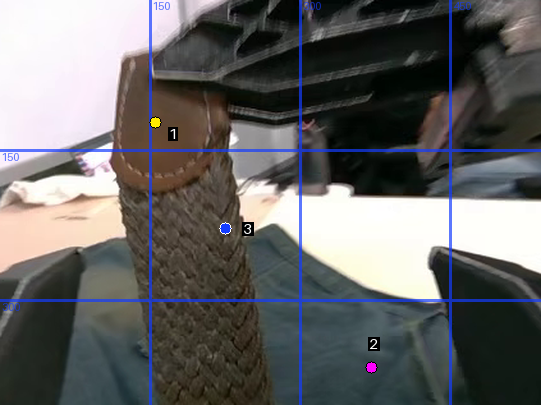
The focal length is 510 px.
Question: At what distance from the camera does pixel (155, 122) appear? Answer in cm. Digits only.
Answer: 12.1

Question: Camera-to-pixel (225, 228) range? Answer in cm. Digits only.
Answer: 11.7

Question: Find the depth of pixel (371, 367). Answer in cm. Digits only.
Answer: 29.6

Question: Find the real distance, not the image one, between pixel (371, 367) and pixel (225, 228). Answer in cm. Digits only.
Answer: 21.2

